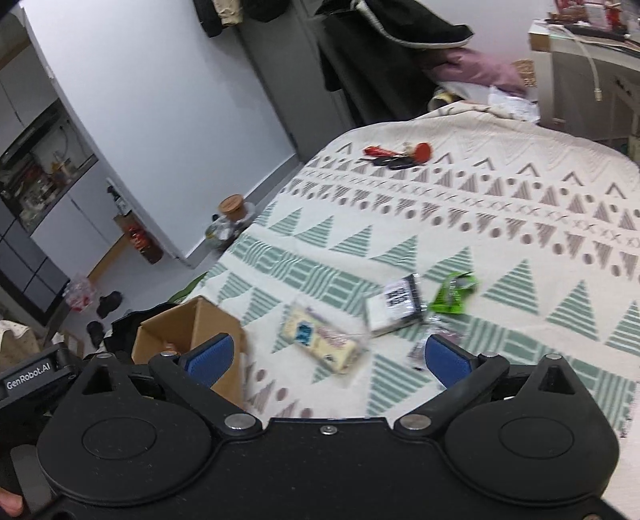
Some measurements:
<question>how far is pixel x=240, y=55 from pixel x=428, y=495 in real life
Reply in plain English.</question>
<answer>Pixel x=428, y=495 and pixel x=240, y=55 sit about 173 centimetres from each other.</answer>
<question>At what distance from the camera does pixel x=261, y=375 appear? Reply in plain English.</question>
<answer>From where the picture was taken, pixel x=261, y=375 is about 36 centimetres away.</answer>
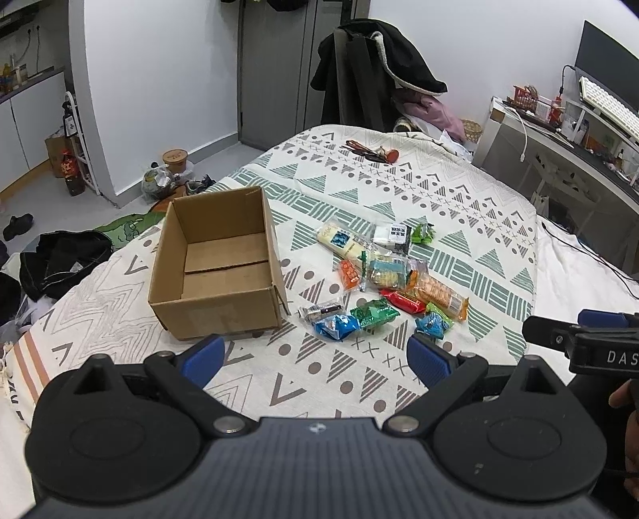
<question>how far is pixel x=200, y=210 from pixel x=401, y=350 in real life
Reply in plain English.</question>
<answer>Pixel x=401, y=350 and pixel x=200, y=210 sit about 36 centimetres from each other.</answer>
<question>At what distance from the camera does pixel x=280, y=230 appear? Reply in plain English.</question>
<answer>From where the picture was taken, pixel x=280, y=230 is about 53 centimetres away.</answer>
